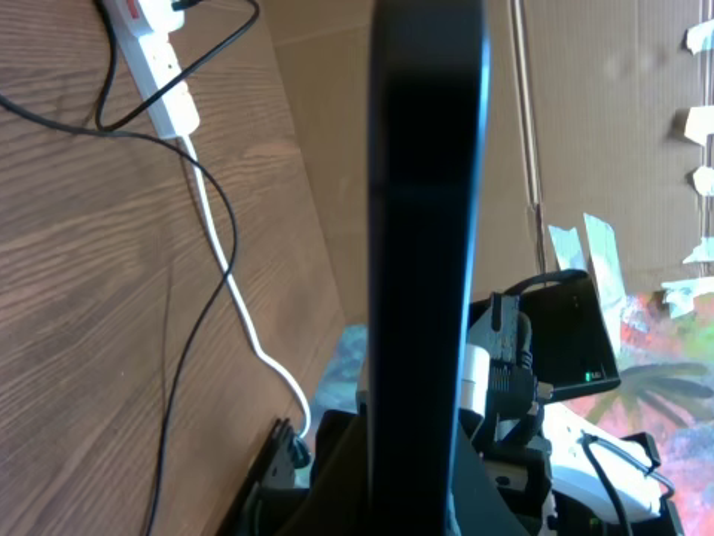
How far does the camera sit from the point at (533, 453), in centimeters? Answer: 20.6
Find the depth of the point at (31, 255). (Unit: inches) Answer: 15.0
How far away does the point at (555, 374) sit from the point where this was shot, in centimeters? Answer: 24.5
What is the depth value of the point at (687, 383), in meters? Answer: 1.021
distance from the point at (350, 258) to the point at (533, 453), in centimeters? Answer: 85.5
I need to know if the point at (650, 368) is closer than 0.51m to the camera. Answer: no
